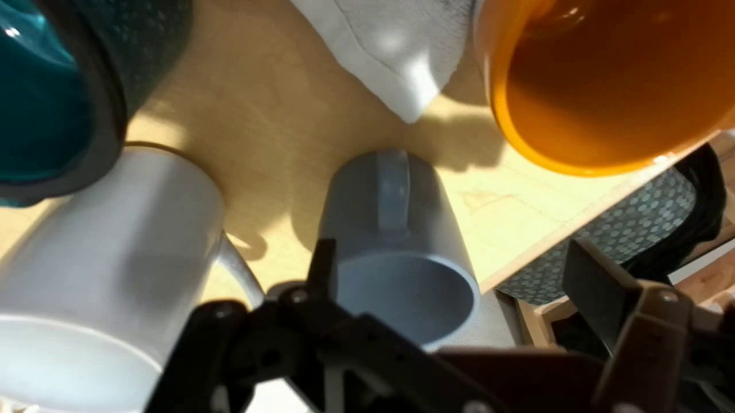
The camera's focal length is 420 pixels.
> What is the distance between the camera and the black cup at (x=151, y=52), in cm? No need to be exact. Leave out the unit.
15
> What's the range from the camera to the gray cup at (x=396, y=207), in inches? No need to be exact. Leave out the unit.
7
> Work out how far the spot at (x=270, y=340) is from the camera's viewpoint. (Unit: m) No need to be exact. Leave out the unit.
0.11
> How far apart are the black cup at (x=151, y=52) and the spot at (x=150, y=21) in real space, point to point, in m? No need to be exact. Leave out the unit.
0.01
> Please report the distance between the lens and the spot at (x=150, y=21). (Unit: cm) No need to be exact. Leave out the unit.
15
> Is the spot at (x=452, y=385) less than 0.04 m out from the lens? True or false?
false
